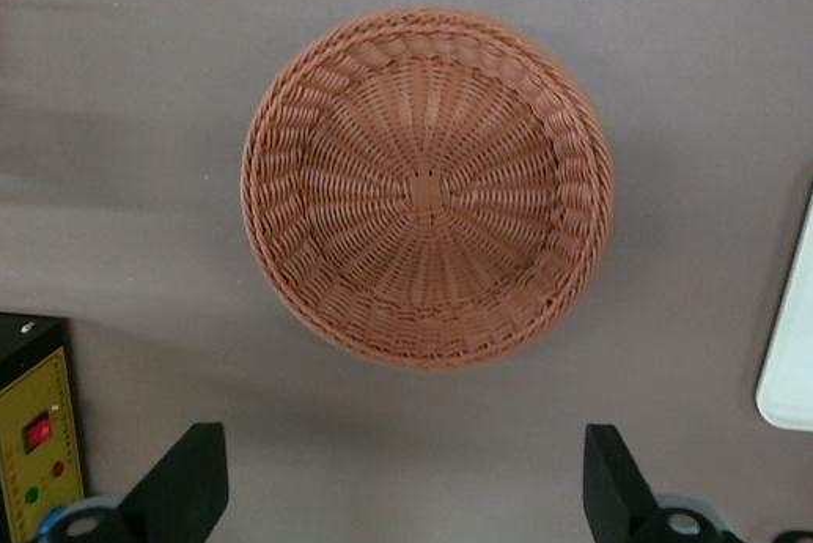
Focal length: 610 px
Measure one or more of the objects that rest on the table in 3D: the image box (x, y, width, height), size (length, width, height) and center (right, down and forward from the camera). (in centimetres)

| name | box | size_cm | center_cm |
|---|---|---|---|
| brown wicker basket | [242, 8, 371, 362] | [28.3, 28.1, 5.7] | [1.7, -6.2, 50.2] |

